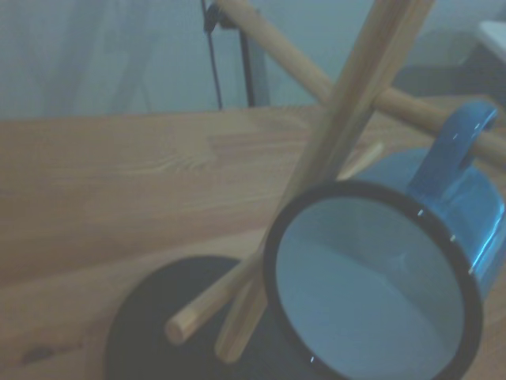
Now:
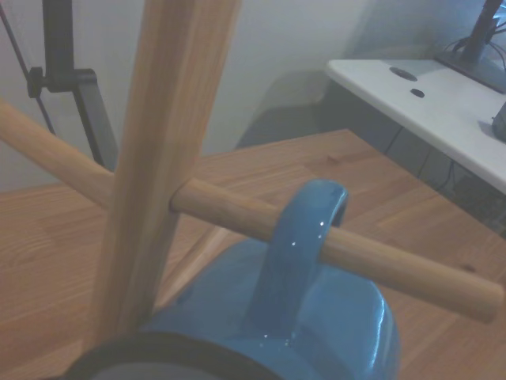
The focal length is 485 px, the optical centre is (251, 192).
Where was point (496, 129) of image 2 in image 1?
out of view
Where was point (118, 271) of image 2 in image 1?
[324, 148]
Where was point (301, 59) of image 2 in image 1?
[450, 19]
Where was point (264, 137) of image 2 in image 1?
hidden
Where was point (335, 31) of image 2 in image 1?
out of view
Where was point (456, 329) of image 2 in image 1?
out of view
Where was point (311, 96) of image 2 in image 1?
[453, 58]
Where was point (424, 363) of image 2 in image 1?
out of view
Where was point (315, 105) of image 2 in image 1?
[457, 68]
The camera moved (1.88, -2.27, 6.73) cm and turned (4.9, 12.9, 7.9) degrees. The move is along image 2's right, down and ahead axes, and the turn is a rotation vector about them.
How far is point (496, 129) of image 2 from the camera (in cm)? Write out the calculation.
Match in image 1: out of view, so can't triangulate
Depth: about 95.1 cm
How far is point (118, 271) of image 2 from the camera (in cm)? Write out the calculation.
Match in image 1: (324, 148)
Lens distortion: small
Without the rotation = (324, 148) rotated by (-4.9, -12.9, -7.9) degrees = (211, 188)
Disparity in x = 211 - 118 = 93 px
Pixels from centre = 211 - 251 = -40 px
Depth = (focal length * move right - pixels from centre * move ahead) / disparity = (485 * 1.88 - (-40) * 6.73) / 93 = (911.8 - (-269.2)) / 93 = 1181 / 93 = 12.7 cm
